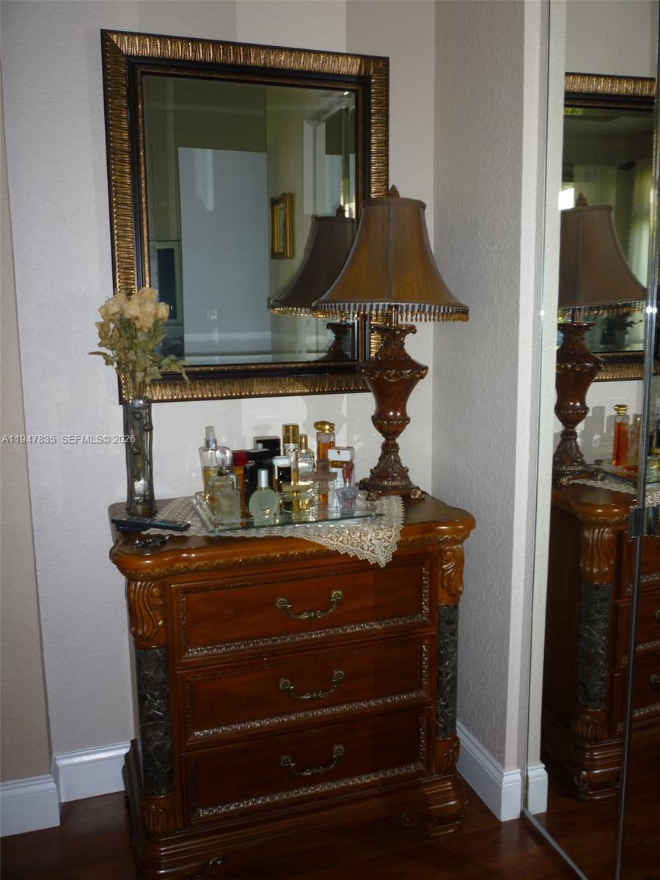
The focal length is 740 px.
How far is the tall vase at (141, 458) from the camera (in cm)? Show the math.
Opposite edges: (137, 399), (141, 518)
Real span ≈ 27.4 cm
Span in the image = √((141 - 137)² + (518 - 399)²) = 119 px
Distance from the camera = focal length · real span / span in the image = 740 · 27.4 / 119 = 170.4 cm
